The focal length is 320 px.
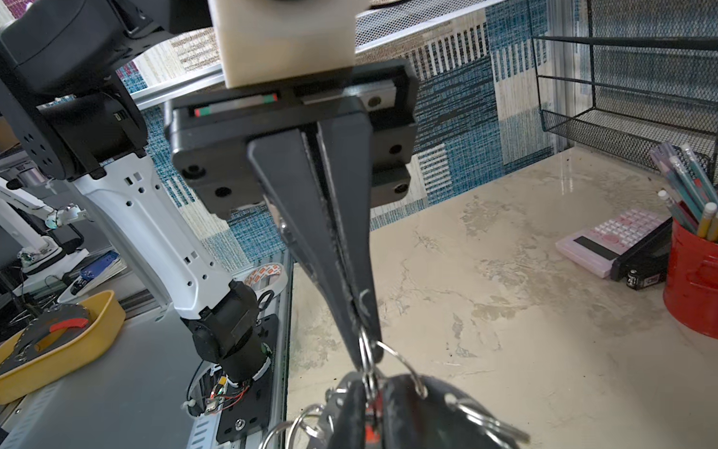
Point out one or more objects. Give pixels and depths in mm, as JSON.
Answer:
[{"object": "yellow tray", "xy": [68, 348], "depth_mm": 668}, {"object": "pink calculator", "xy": [612, 239], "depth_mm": 451}]

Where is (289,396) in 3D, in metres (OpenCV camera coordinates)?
(-0.096, 0.224, 0.470)

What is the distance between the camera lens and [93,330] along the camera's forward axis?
686 mm

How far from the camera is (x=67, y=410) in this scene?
609 mm

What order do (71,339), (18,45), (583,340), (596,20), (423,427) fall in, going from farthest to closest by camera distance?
(71,339)
(596,20)
(583,340)
(18,45)
(423,427)

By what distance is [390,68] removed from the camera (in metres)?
0.14

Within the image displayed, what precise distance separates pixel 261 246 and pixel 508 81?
2.235 feet

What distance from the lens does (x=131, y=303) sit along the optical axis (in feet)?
2.73

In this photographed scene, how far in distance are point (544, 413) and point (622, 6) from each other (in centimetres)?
64.0

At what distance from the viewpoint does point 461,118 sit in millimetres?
729

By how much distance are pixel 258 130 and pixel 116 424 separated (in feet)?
2.08

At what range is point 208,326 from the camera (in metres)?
0.44

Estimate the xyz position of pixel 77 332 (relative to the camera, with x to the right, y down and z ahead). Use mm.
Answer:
(-588, 210, 723)

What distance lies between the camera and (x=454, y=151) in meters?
0.76

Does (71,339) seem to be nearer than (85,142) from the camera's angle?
No

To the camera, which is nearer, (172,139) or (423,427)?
(423,427)

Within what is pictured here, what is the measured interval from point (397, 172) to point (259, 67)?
0.258ft

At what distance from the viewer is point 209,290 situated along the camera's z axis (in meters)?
0.43
